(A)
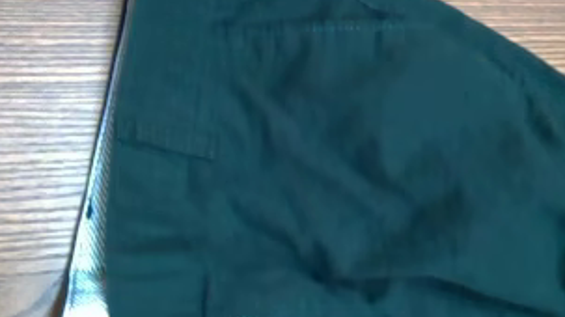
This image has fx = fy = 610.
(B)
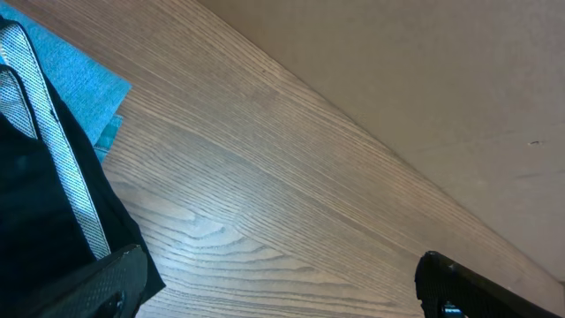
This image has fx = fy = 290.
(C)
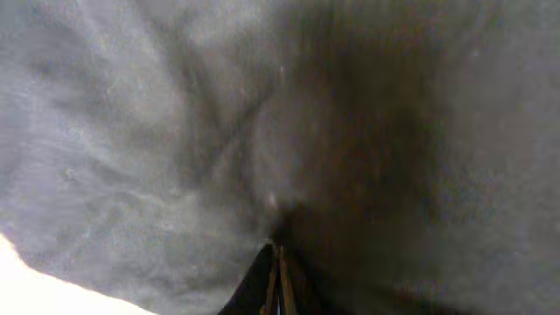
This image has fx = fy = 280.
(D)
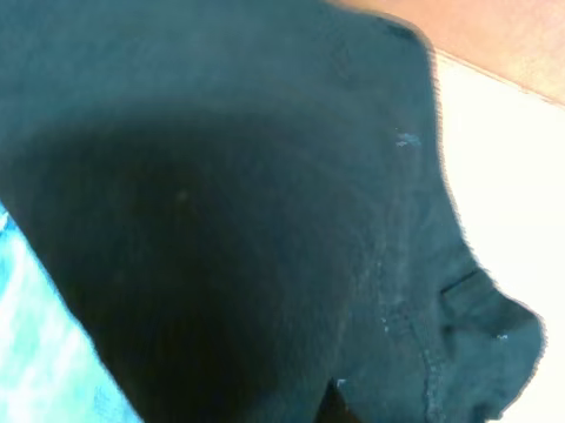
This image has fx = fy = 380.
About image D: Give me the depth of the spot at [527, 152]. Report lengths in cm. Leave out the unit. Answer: 34.7
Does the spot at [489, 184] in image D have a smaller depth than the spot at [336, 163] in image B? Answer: yes
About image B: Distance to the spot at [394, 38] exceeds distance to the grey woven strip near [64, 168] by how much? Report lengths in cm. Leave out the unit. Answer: 11.1
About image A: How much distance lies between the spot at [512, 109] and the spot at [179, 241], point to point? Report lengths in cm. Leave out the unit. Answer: 19.2
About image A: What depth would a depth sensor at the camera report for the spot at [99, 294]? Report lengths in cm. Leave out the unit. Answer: 26.4
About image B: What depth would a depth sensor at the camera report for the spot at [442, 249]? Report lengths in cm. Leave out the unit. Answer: 57.9
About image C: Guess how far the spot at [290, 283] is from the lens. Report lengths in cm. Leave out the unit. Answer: 6.6
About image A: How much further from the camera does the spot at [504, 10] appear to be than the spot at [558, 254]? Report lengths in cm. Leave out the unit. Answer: 8.6
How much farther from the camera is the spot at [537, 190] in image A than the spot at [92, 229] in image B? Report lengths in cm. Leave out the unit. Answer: 7.9
